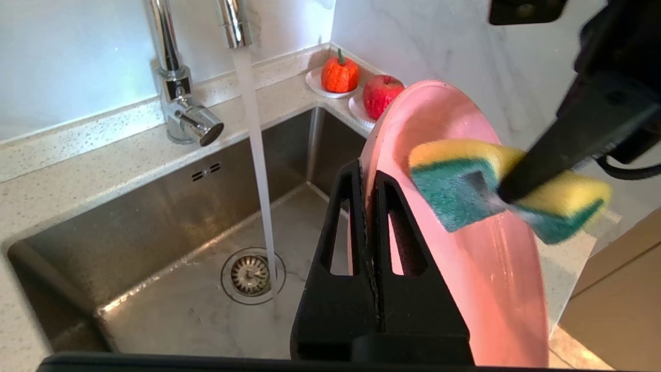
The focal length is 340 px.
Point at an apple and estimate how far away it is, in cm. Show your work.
Position in the image: (384, 87)
Edge pixels: (365, 109), (392, 77)
Size in pixels = sqrt((392 - 365)^2 + (109 - 77)^2) = 42 px
Actual size: about 7.4 cm
Distance from the camera = focal length * actual size / size in pixels = 340 * 7.4 / 42 = 59.9 cm
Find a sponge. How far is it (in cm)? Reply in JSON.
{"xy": [460, 167], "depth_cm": 16.0}
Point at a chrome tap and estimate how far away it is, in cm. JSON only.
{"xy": [193, 124], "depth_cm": 44.5}
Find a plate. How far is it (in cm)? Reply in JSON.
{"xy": [313, 78], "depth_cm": 69.7}
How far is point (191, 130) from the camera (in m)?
0.45
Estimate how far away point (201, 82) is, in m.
0.56
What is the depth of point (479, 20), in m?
0.50
